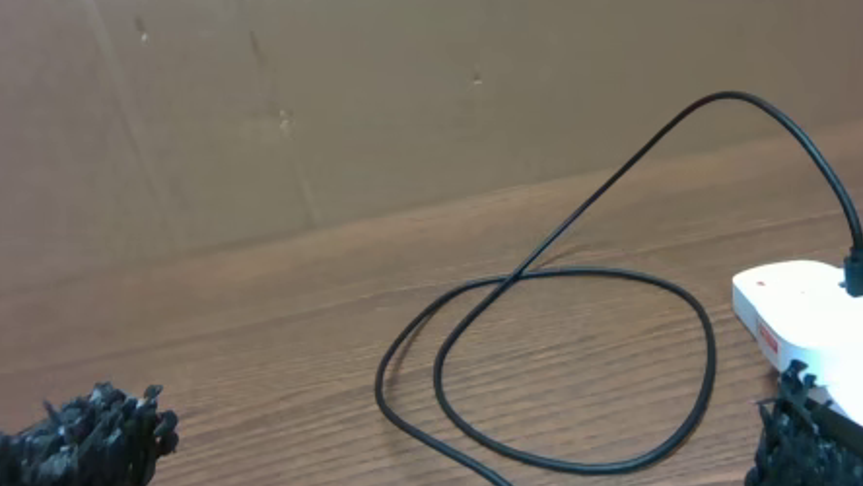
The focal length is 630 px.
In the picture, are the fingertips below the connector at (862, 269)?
Yes.
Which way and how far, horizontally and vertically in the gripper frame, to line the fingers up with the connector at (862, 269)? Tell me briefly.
Move the gripper 18.6 cm right and 8.3 cm down.
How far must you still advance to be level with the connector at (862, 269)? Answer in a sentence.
Along the gripper's pointing direction, the connector at (862, 269) lies ahead of the fingertips by 18.1 cm.
